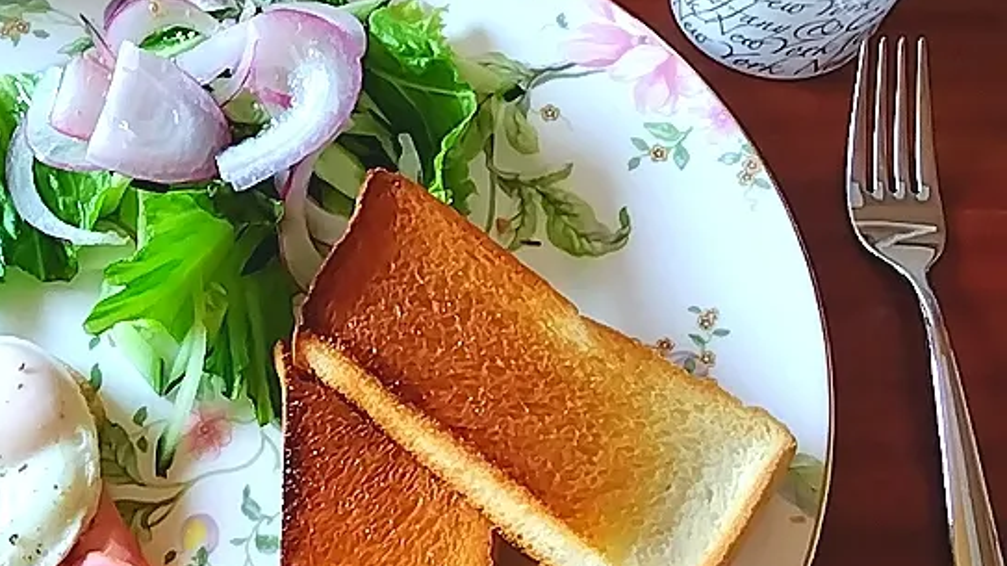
Determine the length of the toast slice located at (540, 411). Measure in centimetres. Reply in plain English.
Answer:
Physically, the toast slice located at (540, 411) is about 11.4 cm in length.
What's the grasp width for the sliced red onion ring located at (306, 90)? Measure in centimetres. Reply in plain English.
Answer:
To grasp the sliced red onion ring located at (306, 90), the gripper must open about 2.5 cm.
would the toast slice located at (540, 411) be more than 10 cm across
Write 1 for yes and 0 for no.
Answer:
0
Give me the direct distance from the toast slice located at (540, 411) to the sliced red onion ring located at (306, 90). Measure in centimetres. Reply in plain English.
Answer:
The sliced red onion ring located at (306, 90) lies at a distance from the toast slice located at (540, 411) of about 10.0 cm.
